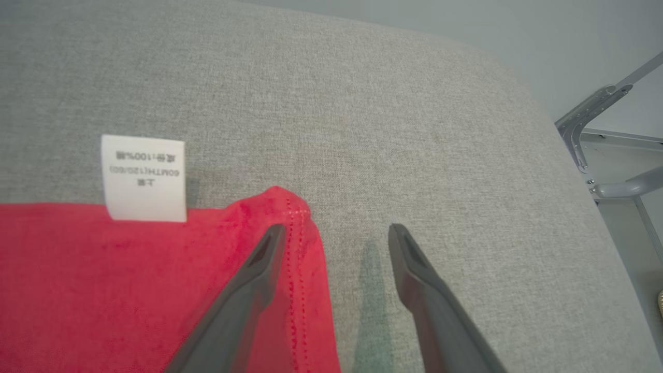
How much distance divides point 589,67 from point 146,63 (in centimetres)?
76.2

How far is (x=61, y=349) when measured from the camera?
0.077m

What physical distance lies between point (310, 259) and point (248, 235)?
0.028 metres

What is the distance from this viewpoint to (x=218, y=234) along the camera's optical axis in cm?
10.5

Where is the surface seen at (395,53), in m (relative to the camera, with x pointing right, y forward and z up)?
(0.050, 0.200, 0.122)

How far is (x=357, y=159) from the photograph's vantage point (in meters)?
0.140

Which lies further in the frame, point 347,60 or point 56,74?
point 347,60

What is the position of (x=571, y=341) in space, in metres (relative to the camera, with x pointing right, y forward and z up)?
(0.128, 0.131, -0.072)

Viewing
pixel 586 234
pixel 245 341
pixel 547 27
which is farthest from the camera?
pixel 547 27

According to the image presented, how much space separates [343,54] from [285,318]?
0.176 meters

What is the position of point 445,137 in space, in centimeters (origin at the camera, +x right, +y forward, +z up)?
(7.4, 16.7, 4.6)

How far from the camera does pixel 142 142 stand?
3.29 inches

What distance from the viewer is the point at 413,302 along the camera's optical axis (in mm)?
79

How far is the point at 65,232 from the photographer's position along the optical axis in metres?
0.090

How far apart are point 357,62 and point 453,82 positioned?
0.079 meters

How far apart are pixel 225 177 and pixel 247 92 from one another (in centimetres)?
5.7

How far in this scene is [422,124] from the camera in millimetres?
167

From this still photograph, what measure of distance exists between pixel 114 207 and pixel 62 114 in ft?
0.221

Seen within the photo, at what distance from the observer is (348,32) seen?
0.650 ft

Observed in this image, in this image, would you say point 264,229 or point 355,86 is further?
point 355,86

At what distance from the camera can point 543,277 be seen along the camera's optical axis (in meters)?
0.142

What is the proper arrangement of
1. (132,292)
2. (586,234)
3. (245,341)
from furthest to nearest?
(586,234)
(132,292)
(245,341)

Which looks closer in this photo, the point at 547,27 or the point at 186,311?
the point at 186,311
